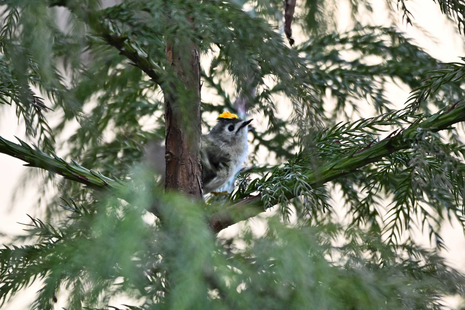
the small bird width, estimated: 3.6cm
